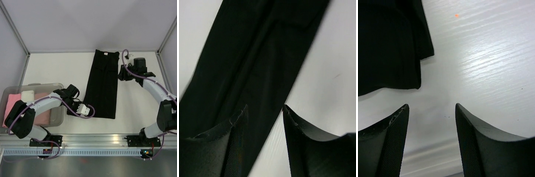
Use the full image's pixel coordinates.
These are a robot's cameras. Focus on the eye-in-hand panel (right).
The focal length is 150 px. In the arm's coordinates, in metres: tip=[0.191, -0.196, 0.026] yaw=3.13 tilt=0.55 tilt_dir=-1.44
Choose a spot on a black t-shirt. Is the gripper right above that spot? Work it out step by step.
Black t-shirt: pixel (360, 48)
Where the gripper would land: (432, 98)
Gap right in the picture ≈ -0.075 m
Gap up in the picture ≈ 0.058 m
Picture right, in the arm's axes = (cos(yaw), sin(yaw)) = (cos(3.13), sin(3.13)) = (-1.000, 0.012)
Picture up, in the arm's axes = (-sin(yaw), cos(yaw)) = (-0.012, -1.000)
Move = gap right * picture right + gap up * picture up = -0.075 * (-1.000, 0.012) + 0.058 * (-0.012, -1.000) = (0.074, -0.059) m
New position = tip + move = (0.191, -0.196) + (0.074, -0.059) = (0.265, -0.255) m
Length of the move = sqrt(0.074^2 + (-0.059)^2) = 0.095 m
Lined up (within 0.02 m)? 0.095 >= 0.02, so no
